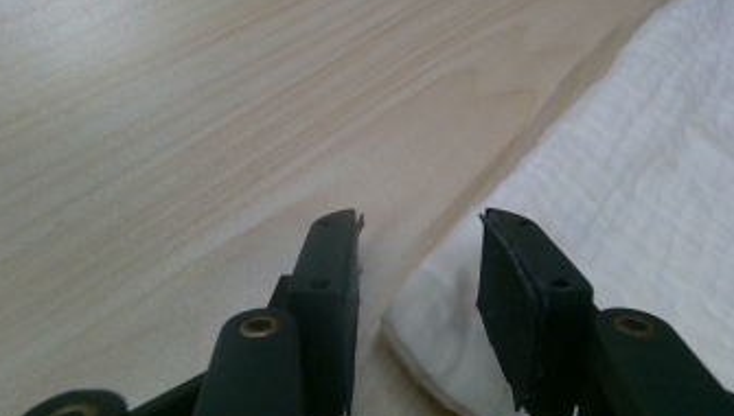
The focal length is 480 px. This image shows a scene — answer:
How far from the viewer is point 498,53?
0.177 meters

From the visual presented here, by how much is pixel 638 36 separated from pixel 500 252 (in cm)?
16.1

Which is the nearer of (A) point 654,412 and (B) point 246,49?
(A) point 654,412

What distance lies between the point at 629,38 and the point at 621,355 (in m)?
0.182

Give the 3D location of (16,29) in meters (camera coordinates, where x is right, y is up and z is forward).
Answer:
(-0.102, 0.052, 0.141)

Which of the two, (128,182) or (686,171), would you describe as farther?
(686,171)

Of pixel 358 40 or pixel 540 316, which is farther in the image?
pixel 358 40

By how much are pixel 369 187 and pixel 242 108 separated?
0.044 meters

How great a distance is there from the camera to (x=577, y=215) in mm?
140

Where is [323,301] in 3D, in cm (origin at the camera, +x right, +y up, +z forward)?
(-0.7, -1.4, 7.3)

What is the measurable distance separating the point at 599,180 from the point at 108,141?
143mm

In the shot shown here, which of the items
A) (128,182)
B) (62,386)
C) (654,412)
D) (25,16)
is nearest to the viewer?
(654,412)

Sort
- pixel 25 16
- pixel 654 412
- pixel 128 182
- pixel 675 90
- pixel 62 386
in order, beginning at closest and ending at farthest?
1. pixel 654 412
2. pixel 62 386
3. pixel 128 182
4. pixel 25 16
5. pixel 675 90

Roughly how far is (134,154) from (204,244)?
3.3cm

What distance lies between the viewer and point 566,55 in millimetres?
184

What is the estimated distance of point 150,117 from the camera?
0.438 ft

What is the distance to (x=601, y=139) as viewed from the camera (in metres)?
0.157

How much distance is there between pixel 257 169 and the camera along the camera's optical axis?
13.1cm

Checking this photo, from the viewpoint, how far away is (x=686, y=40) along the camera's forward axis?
19.7 cm

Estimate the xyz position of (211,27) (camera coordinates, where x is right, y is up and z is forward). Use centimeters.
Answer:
(-5.0, 5.9, 15.6)

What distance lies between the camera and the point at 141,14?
0.153 m

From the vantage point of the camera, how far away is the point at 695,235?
147mm

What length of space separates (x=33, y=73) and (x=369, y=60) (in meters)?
0.098
